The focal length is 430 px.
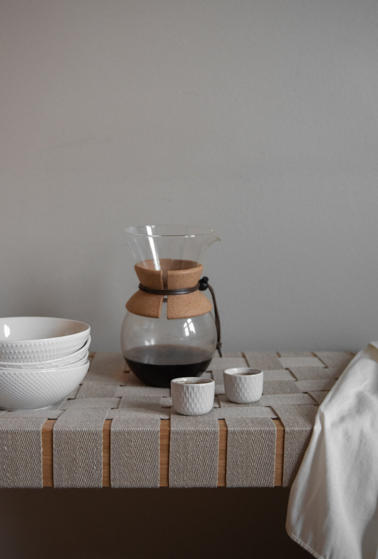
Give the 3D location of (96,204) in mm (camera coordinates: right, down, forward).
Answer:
(-218, -178, 1024)

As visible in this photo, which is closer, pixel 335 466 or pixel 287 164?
pixel 335 466

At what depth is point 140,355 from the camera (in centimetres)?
82

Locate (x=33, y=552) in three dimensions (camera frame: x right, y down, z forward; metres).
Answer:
(-0.38, 0.67, 1.06)

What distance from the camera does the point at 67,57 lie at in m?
0.98

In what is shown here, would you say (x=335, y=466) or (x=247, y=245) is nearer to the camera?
(x=335, y=466)

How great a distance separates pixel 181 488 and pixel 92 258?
61cm

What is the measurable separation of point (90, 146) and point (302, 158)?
498 mm

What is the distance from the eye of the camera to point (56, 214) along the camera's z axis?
1.03m

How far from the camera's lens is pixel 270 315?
108cm

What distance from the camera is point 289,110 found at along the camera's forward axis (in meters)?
1.01

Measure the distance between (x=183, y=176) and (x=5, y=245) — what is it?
0.45m

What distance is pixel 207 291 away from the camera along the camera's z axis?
3.53 ft

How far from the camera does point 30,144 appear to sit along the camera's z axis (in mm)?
1003

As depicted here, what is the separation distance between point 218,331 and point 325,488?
367 millimetres

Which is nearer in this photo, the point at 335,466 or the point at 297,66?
the point at 335,466

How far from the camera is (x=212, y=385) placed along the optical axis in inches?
27.1

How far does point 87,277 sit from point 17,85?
46 cm

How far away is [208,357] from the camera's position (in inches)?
33.1

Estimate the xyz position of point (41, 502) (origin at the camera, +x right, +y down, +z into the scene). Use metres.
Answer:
(-0.36, 0.54, 1.06)

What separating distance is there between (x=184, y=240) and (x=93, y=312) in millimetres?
359
